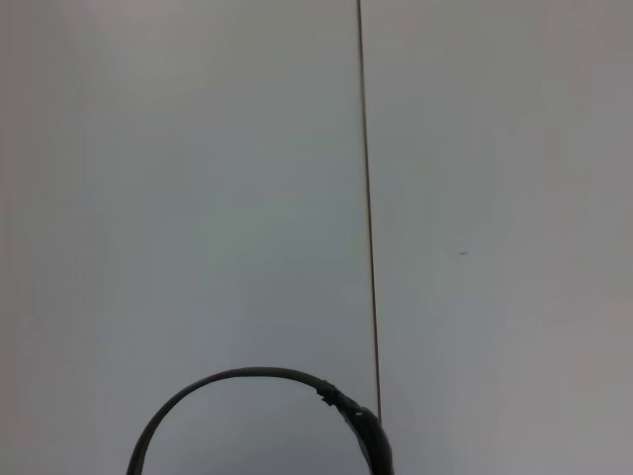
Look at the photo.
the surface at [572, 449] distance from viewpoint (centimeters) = 47
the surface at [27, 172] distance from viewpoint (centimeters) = 57
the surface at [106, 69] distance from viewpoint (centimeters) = 56
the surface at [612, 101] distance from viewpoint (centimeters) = 48
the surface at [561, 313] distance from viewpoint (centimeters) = 48
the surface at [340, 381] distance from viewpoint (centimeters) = 50
